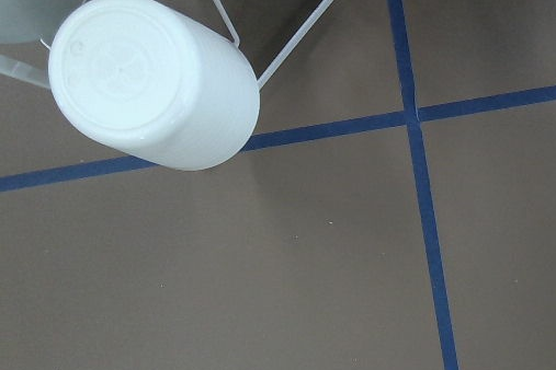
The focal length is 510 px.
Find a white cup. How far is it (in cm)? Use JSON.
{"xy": [147, 82], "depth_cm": 19.2}
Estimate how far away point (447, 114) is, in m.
0.35
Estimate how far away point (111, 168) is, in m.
0.35
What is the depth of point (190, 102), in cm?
19.8
